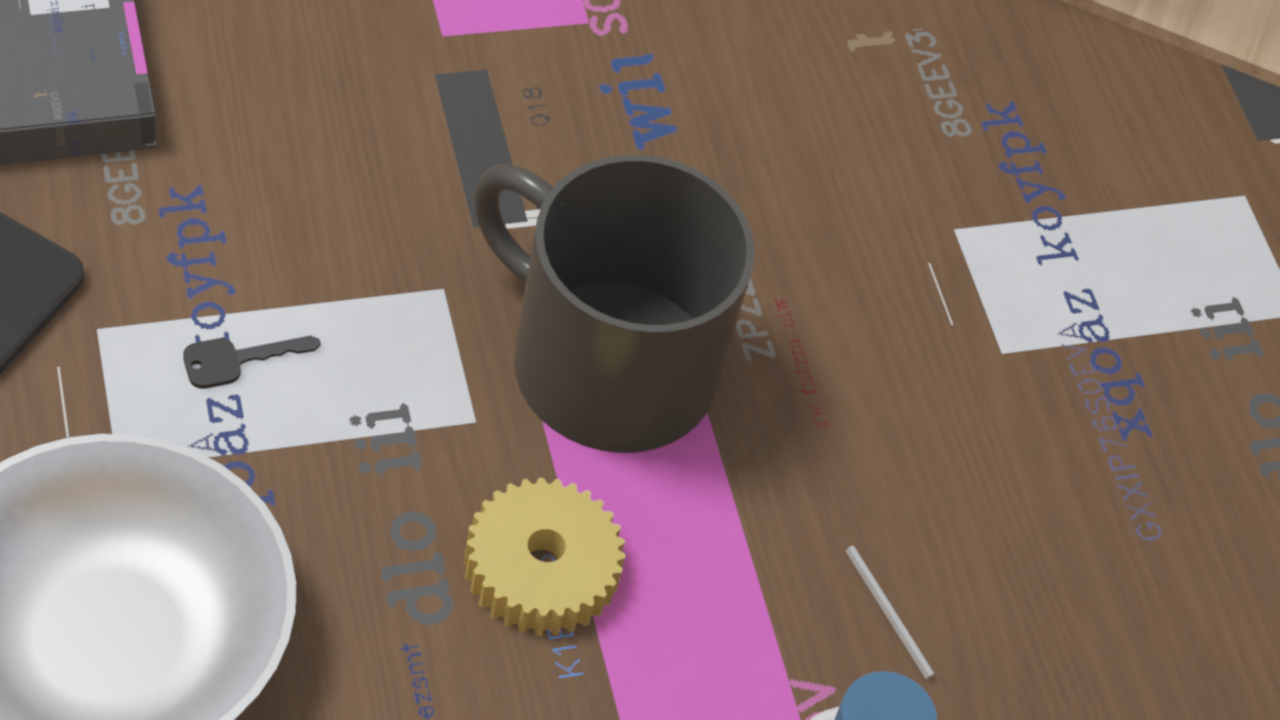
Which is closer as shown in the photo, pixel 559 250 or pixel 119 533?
pixel 119 533

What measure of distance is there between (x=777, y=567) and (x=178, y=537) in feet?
0.745

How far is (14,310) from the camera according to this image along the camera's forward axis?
94.0 cm

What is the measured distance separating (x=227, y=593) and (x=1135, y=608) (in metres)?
0.349

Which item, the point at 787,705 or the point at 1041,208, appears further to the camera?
the point at 1041,208

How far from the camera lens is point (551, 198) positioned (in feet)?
2.991

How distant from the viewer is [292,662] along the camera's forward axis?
2.890 ft

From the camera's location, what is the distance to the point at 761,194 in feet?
3.397

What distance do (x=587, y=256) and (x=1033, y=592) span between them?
22.1 centimetres

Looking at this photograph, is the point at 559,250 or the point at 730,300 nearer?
the point at 730,300

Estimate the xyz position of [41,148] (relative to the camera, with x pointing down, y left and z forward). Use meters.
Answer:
(-0.086, 0.244, 0.986)

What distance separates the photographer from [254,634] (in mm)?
869

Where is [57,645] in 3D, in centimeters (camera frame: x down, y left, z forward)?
(10.2, 20.9, 86.7)

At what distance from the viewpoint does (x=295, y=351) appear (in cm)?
95.5

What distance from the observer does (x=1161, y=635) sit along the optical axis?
939 mm

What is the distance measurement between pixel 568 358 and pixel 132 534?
0.174m

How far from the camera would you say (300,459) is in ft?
3.050
